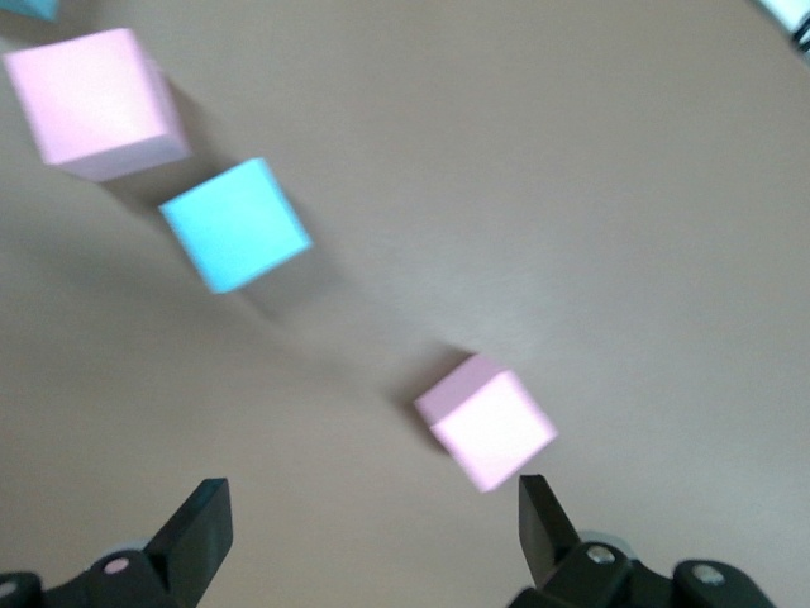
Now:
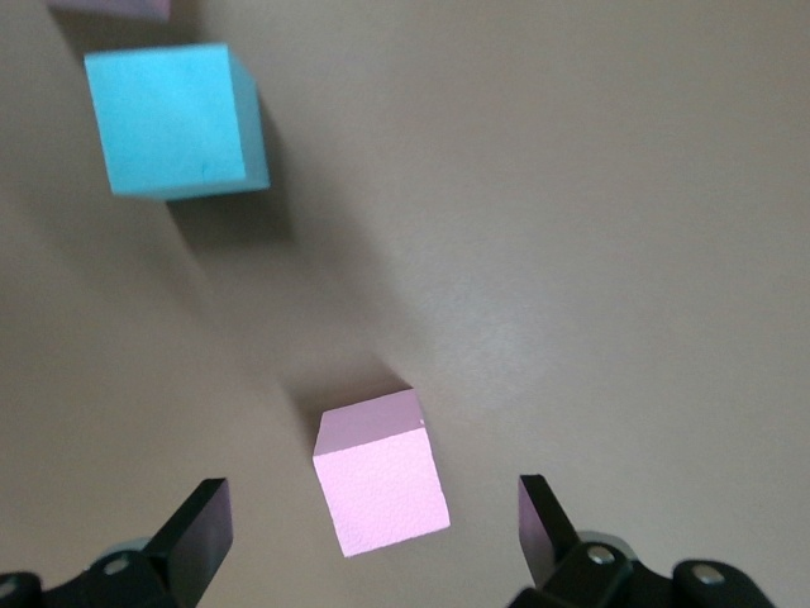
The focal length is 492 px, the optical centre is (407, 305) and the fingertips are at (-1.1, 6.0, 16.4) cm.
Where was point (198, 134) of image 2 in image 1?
[262, 227]
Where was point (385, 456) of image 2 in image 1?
[483, 406]
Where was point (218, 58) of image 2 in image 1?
[253, 170]
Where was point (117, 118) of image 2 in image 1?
[200, 239]
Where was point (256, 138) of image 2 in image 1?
[293, 214]
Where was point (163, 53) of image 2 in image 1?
[213, 182]
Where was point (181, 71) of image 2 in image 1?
[232, 189]
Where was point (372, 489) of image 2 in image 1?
[487, 431]
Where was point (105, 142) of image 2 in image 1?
[198, 258]
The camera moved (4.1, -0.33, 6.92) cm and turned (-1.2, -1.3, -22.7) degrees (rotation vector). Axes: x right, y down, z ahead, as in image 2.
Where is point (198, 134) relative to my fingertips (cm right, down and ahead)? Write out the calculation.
Same point in image 1: (262, 227)
Lens distortion: small
With the camera's turn undone = (262, 227) rotated by (1.2, 1.3, 22.7) degrees = (316, 169)
Shift in x = 316 − 198 = 118 px
Pixels from centre = 316 − 407 = -91 px
Depth = (focal length × move right − pixels from centre × move ahead) ÷ shift = (492 × 4.1 − (-91) × 6.92) ÷ 118 = (2017.2 − (-629.72)) ÷ 118 = 2646.92 ÷ 118 = 22.4 cm
Right of the camera ≈ -9.7 cm
Down from the camera ≈ -7.9 cm
From the fingertips = (right, down, depth) − fingertips = (-9.7, -7.9, 22.4) − (-1.1, 6.0, 16.4) = (-8.6, -13.9, 6.0) cm
Between the fingers? no
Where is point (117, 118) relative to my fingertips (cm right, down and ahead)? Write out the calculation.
Same point in image 1: (200, 239)
Lens distortion: small
With the camera's turn undone = (200, 239) rotated by (1.2, 1.3, 22.7) degrees = (255, 157)
Shift in x = 255 − 117 = 138 px
Pixels from centre = 255 − 407 = -152 px
Depth = (focal length × move right − pixels from centre × move ahead) ÷ shift = (492 × 4.1 − (-152) × 6.92) ÷ 138 = (2017.2 − (-1051.84)) ÷ 138 = 3069.04 ÷ 138 = 22.2 cm
Right of the camera ≈ -13.3 cm
Down from the camera ≈ -8.6 cm
From the fingertips = (right, down, depth) − fingertips = (-13.3, -8.6, 22.2) − (-1.1, 6.0, 16.4) = (-12.2, -14.6, 5.8) cm
Between the fingers? no
